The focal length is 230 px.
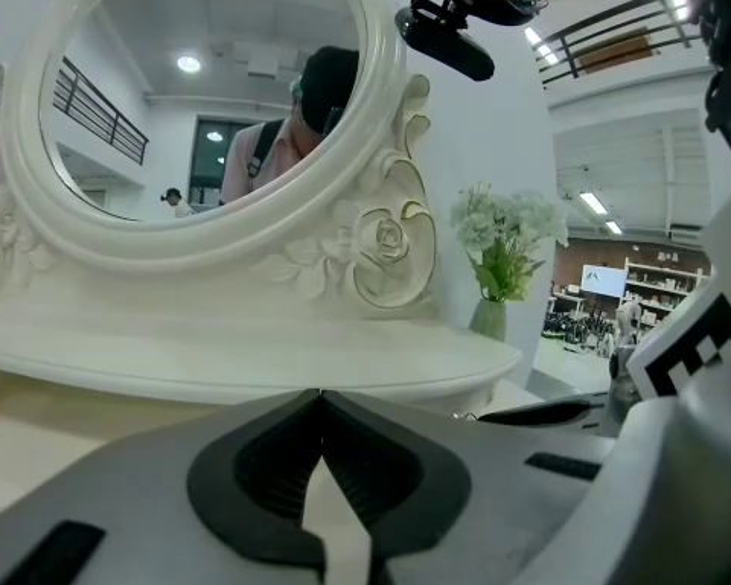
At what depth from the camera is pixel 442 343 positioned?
0.23 meters

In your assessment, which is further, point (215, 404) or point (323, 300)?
point (323, 300)

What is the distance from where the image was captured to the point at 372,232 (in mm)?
237

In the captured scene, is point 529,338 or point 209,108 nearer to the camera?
point 529,338

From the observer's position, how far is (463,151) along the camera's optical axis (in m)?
0.34

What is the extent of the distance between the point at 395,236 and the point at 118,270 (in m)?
0.28

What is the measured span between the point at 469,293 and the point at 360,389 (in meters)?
0.33

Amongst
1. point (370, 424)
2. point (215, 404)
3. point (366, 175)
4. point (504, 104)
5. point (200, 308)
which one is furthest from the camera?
point (504, 104)

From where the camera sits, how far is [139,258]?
143 mm

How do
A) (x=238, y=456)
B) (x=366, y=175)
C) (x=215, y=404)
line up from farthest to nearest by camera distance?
1. (x=366, y=175)
2. (x=215, y=404)
3. (x=238, y=456)

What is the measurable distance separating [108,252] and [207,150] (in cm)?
402.5

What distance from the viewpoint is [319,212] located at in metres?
0.22

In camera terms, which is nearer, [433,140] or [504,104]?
[433,140]

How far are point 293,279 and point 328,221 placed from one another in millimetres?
72

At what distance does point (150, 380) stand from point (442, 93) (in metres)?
0.50

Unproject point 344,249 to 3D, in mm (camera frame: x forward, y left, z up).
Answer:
(243, 21, 47)

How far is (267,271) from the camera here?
0.21 m

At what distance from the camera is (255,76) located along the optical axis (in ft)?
8.56

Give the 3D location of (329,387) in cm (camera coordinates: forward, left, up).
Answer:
(13.8, 2.1, -6.1)

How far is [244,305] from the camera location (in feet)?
0.69

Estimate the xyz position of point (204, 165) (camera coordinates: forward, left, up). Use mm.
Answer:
(2704, 2450, 2013)

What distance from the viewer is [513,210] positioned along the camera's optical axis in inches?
9.05

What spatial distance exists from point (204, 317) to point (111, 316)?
10.3 centimetres
